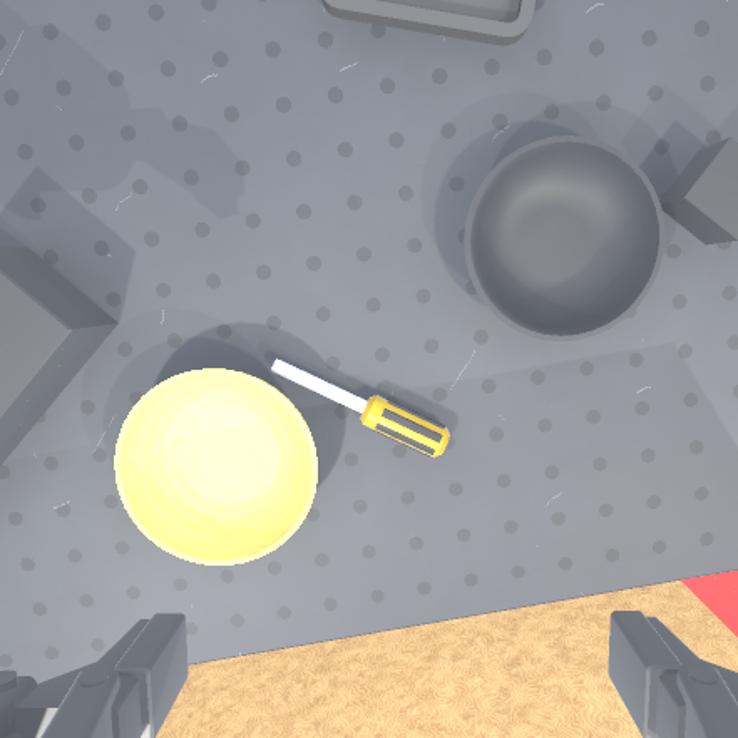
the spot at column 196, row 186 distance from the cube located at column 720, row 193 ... 28.3 centimeters
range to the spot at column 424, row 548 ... 41.6 centimeters
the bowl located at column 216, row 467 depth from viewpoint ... 40.9 centimeters
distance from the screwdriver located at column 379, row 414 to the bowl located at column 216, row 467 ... 10.4 centimeters
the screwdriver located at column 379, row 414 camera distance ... 38.7 centimeters
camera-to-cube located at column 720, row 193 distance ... 35.1 centimeters
